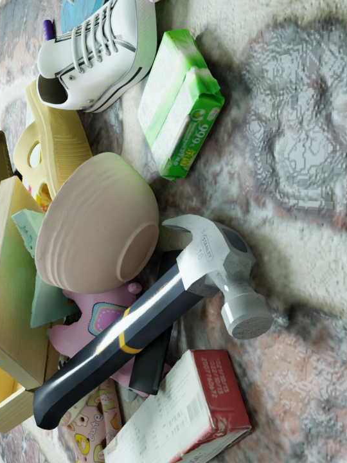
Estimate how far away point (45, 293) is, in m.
0.706
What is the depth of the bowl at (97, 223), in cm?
60.0
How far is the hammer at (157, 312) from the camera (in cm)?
55.3
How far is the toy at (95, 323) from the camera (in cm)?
65.5
